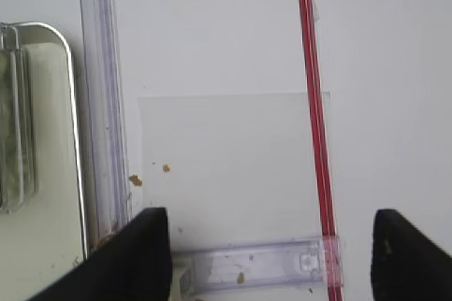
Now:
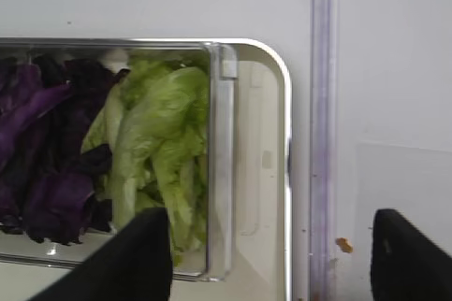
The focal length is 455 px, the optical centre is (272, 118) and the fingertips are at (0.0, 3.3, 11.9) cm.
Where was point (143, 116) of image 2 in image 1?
out of view
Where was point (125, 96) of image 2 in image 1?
out of view
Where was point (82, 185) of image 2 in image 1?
out of view
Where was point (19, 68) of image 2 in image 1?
out of view
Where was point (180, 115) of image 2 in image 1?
out of view
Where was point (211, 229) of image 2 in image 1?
[4, 175]
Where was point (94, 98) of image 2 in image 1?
out of view
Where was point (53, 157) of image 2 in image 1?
out of view
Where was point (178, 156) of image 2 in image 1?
out of view
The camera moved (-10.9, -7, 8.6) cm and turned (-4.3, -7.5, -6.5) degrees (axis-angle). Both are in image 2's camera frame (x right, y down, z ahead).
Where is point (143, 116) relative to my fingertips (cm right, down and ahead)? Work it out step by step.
In image 1: out of view, so can't triangulate
Estimated depth ≈ 26.4 cm
Right of the camera = (x - centre x) * depth / focal length = (143 - 272) * 26.4 / 455 = -7.5 cm
Down from the camera = (y - centre y) * depth / focal length = (116 - 118) * 26.4 / 455 = -0.1 cm
From the fingertips = (right, down, depth) - fingertips = (-7.5, -0.1, 26.4) - (0.0, 3.3, 11.9) = (-7.5, -3.4, 14.5) cm
Between the fingers? no
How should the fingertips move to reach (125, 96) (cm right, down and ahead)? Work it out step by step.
In image 1: out of view, so can't triangulate
Estimated depth ≈ 28.1 cm
Right of the camera = (x - centre x) * depth / focal length = (125 - 272) * 28.1 / 455 = -9.1 cm
Down from the camera = (y - centre y) * depth / focal length = (96 - 118) * 28.1 / 455 = -1.4 cm
From the fingertips = (right, down, depth) - fingertips = (-9.1, -1.4, 28.1) - (0.0, 3.3, 11.9) = (-9.1, -4.7, 16.2) cm
Between the fingers? no
